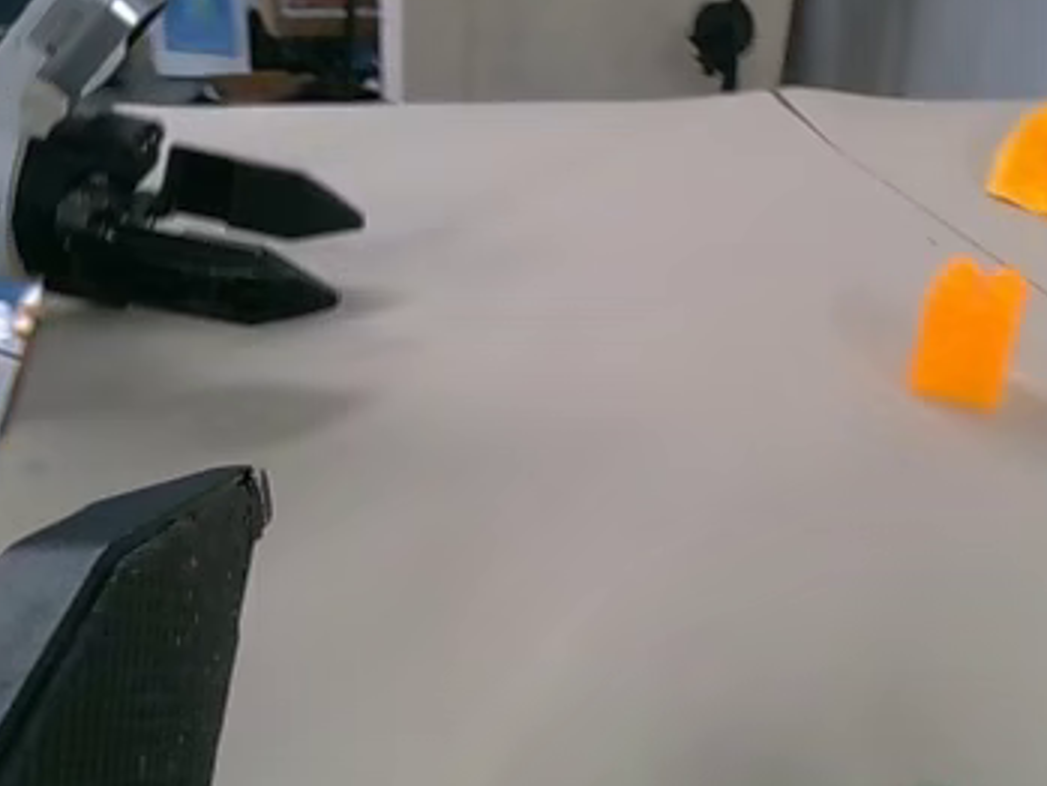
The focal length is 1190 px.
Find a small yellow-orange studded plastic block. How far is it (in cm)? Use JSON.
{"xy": [973, 307], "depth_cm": 39.4}
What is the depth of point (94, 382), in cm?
37.1
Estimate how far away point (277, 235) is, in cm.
45.4
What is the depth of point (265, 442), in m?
0.351
